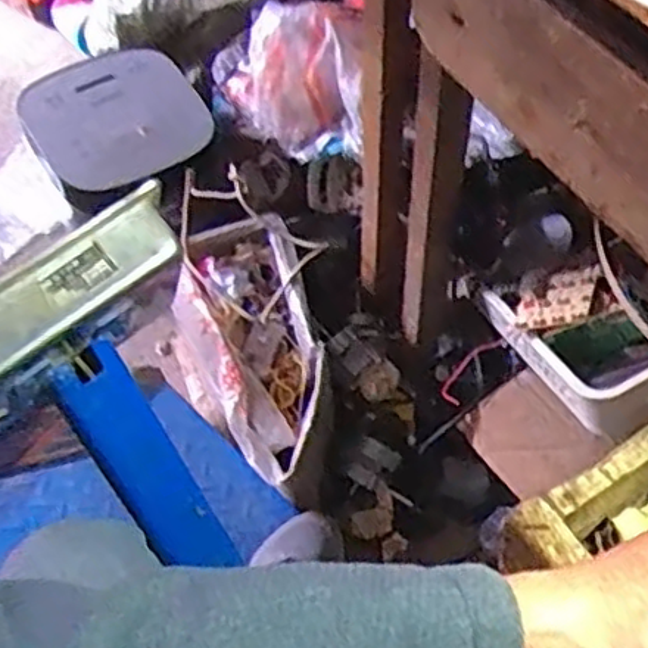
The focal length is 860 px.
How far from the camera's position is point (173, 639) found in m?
0.313

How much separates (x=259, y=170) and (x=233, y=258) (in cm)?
23.2

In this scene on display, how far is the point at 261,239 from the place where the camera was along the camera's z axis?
119.9 centimetres

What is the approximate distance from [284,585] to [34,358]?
0.312 m

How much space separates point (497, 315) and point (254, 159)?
1.667 feet

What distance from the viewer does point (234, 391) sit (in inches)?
42.87

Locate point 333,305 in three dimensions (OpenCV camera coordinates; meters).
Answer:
(0.015, -0.029, 1.368)

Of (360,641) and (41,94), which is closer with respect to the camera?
(360,641)

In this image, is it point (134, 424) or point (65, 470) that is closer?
point (134, 424)

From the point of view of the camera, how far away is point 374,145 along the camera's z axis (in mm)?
1169

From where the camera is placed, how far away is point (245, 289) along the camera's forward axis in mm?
1182

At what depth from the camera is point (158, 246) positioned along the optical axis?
0.617 meters

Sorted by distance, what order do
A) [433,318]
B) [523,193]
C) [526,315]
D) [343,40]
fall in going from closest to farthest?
[526,315], [523,193], [433,318], [343,40]

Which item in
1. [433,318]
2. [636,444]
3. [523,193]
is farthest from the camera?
[433,318]

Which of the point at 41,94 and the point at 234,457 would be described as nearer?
the point at 234,457

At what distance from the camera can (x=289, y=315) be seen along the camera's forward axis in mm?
1153

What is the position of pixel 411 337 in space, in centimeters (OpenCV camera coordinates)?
(12.6, 2.0, 124.2)

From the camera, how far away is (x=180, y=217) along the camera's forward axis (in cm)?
122.9

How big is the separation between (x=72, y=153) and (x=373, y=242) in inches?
17.99

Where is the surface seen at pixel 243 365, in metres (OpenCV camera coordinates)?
(-0.103, 0.054, 1.117)

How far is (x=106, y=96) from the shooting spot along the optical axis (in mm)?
1262

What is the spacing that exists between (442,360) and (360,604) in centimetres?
88.2

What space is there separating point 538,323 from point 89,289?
561 millimetres
